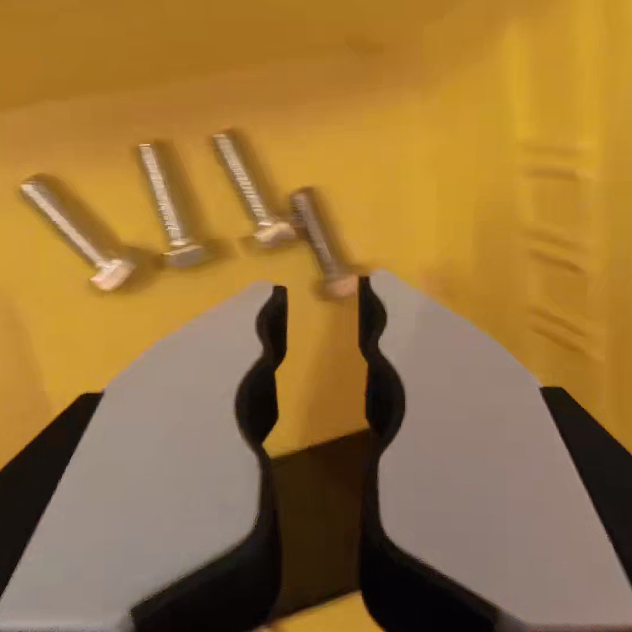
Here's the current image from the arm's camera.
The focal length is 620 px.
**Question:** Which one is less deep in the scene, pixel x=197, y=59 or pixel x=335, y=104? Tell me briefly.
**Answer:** Between pixel x=197, y=59 and pixel x=335, y=104, the one closer to the camera is pixel x=197, y=59.

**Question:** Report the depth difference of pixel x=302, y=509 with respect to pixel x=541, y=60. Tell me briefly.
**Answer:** Relative to the camera, pixel x=302, y=509 is deeper than pixel x=541, y=60 by 43mm.

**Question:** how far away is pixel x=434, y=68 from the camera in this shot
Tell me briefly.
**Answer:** The z-distance from the camera to pixel x=434, y=68 is 194mm.

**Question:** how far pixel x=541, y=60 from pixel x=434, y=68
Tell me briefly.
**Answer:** The vector from pixel x=541, y=60 to pixel x=434, y=68 has a length of 49mm.

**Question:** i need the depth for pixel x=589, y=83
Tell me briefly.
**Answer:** Pixel x=589, y=83 has a depth from the camera of 137mm.

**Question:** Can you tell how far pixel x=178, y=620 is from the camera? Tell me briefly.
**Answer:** Pixel x=178, y=620 appears at a camera distance of 66mm.

